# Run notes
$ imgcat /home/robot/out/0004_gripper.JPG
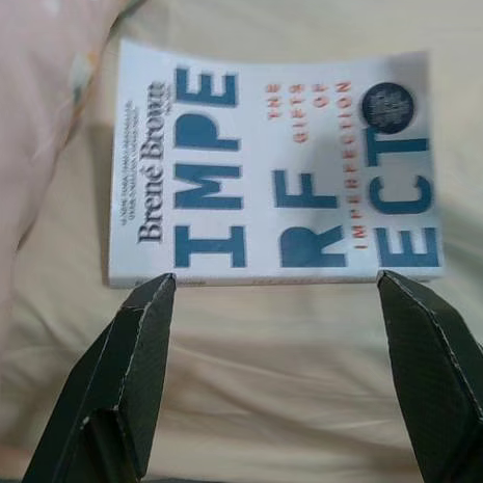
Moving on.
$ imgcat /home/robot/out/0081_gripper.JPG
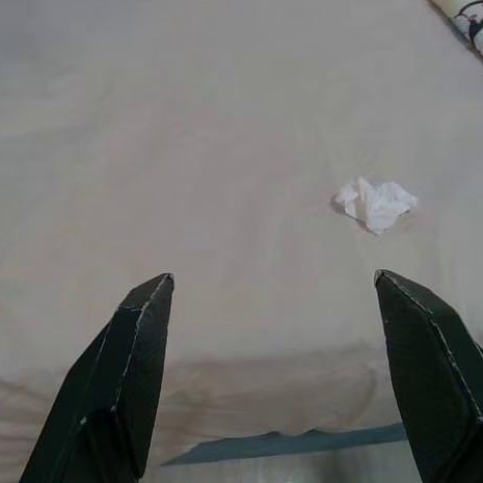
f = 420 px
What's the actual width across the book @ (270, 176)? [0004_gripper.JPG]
I'd say 7.5 inches.
